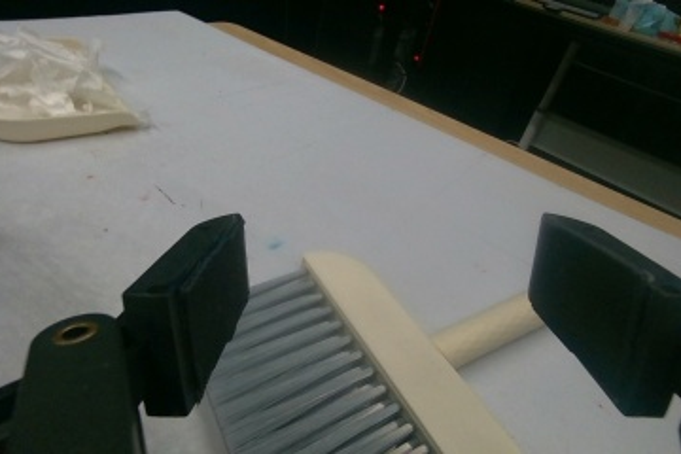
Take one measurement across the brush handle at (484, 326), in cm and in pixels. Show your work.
Actual size ~ 2.0 cm
Edge pixels: (478, 314), (494, 346)
Size in the image = sqrt((494 - 478)**2 + (346 - 314)**2) = 36 px
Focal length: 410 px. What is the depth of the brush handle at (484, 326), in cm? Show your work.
Distance = focal length * actual size / size in the image = 410 * 2.0 / 36 = 22.8 cm
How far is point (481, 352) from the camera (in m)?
0.223
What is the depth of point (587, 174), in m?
1.529
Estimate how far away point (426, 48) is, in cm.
191.0
